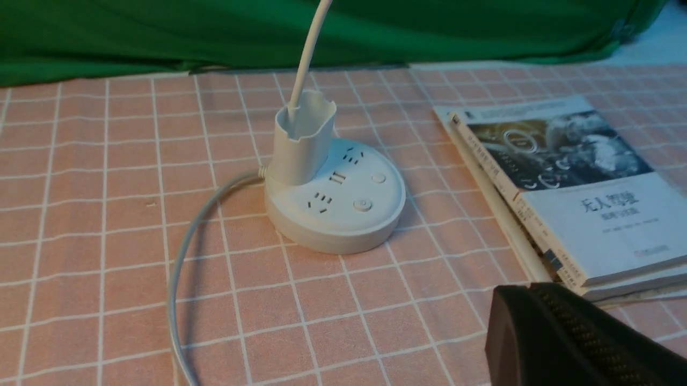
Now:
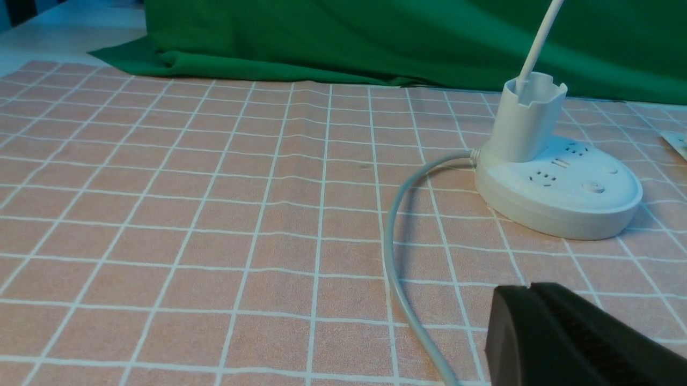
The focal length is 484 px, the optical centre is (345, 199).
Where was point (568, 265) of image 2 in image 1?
[342, 285]
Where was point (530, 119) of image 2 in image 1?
[299, 151]
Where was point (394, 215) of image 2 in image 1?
[180, 264]
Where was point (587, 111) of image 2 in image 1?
[374, 85]
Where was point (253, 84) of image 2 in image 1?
[8, 94]
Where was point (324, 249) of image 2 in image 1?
[108, 327]
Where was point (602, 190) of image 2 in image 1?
[369, 207]
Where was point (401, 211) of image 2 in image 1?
[190, 256]
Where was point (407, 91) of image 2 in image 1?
[195, 80]
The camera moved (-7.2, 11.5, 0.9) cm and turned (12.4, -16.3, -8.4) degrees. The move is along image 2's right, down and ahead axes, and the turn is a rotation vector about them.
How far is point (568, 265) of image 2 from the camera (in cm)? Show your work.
Same point in image 1: (342, 285)
Lens distortion: small
Corrected for the turn = (342, 285) rotated by (-12.4, 16.3, 8.4) degrees = (465, 414)
Disparity in y = 414 - 265 = 149 px
Pixels from centre = 414 - 199 = 215 px
Depth = (focal length * move down - pixels from centre * move ahead) / disparity = (484 * 11.5 - 215 * 0.9) / 149 = (5566 - 193.5) / 149 = 5372.5 / 149 = 36.1 cm
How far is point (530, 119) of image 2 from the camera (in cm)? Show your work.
Same point in image 1: (299, 151)
Lens distortion: small
Corrected for the turn = (299, 151) rotated by (-12.4, 16.3, 8.4) degrees = (438, 261)
Disparity in y = 261 - 119 = 142 px
Pixels from centre = 261 - 199 = 62 px
Depth = (focal length * move down - pixels from centre * move ahead) / disparity = (484 * 11.5 - 62 * 0.9) / 142 = (5566 - 55.8) / 142 = 5510.2 / 142 = 38.8 cm
